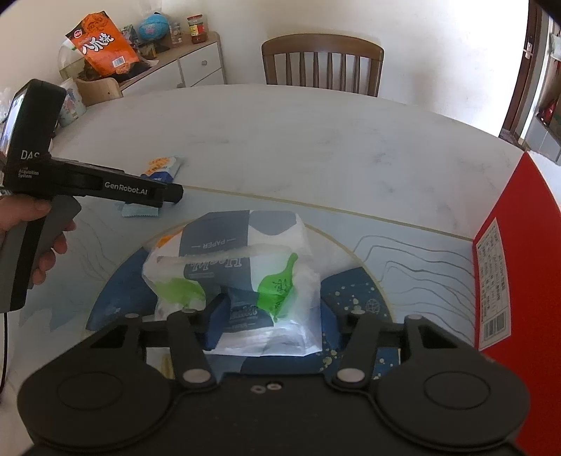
(1) How far off is the spot at pixel (117, 291) from whoever took this picture? Give it in cm. Digits only.
Solution: 19.4
(2) Tell me the distance from the viewpoint to the spot at pixel (456, 59). Give it in cm. Digits only.
Solution: 62.8
(3) Report the depth value at the spot at pixel (392, 32). Give it in cm. Digits only.
Solution: 66.1
